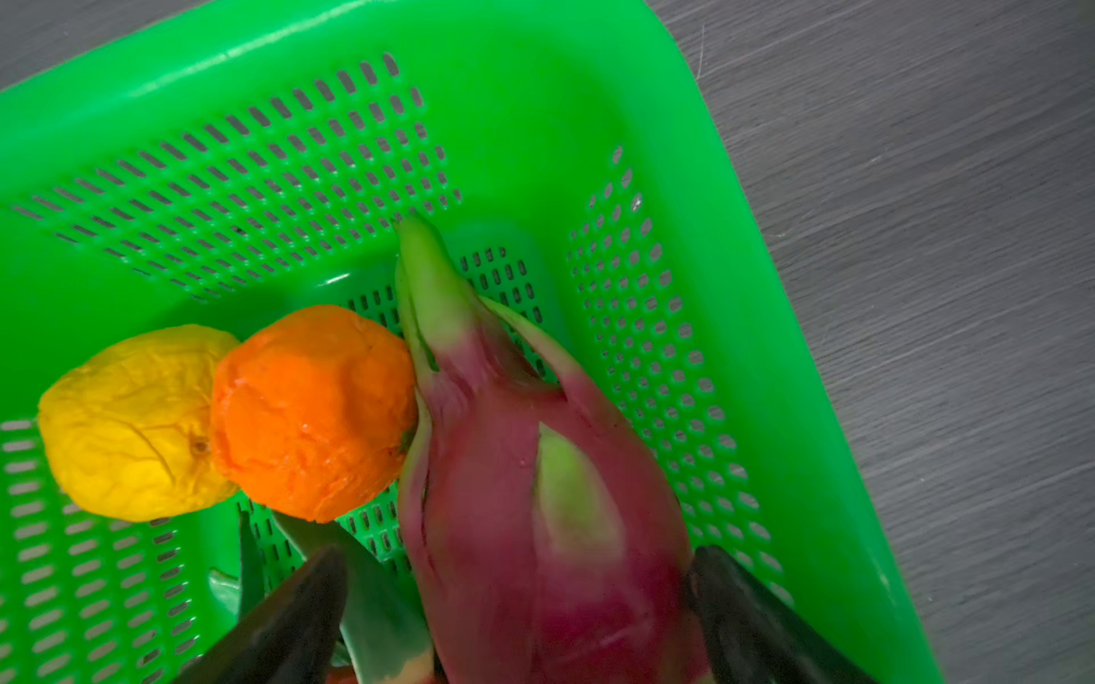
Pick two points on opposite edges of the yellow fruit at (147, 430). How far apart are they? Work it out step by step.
Actual size: about 6.2 cm
Opposite edges: (129, 339), (164, 516)
Size in the image = sqrt((164 - 129)^2 + (516 - 339)^2) = 180 px
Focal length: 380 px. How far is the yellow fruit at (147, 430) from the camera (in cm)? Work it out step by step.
Depth = focal length * actual size / size in the image = 380 * 6.2 / 180 = 13.1 cm
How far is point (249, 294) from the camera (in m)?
0.183
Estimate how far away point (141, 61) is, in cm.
9.8
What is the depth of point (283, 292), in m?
0.188
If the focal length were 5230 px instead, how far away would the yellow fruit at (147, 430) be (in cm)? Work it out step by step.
Depth = focal length * actual size / size in the image = 5230 * 6.2 / 180 = 180.1 cm
